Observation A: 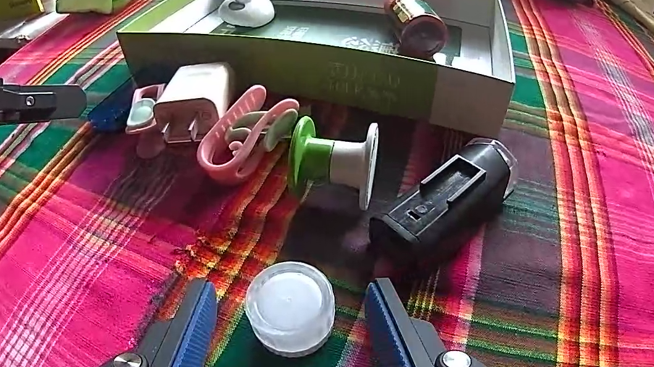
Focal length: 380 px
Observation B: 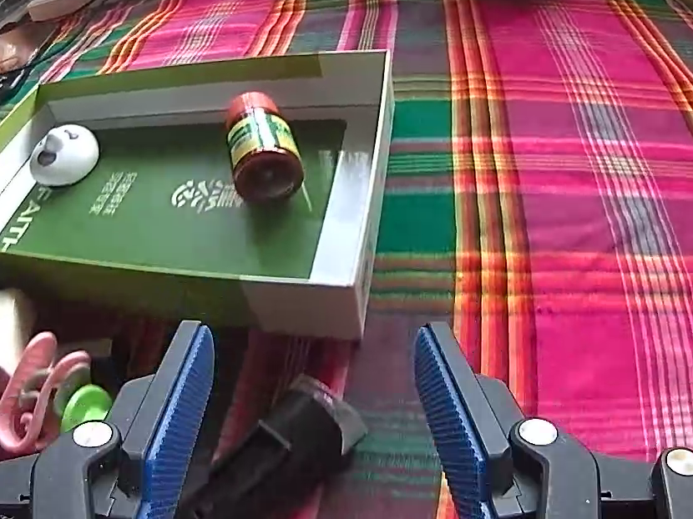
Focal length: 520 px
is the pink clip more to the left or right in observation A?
left
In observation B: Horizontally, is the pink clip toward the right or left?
left
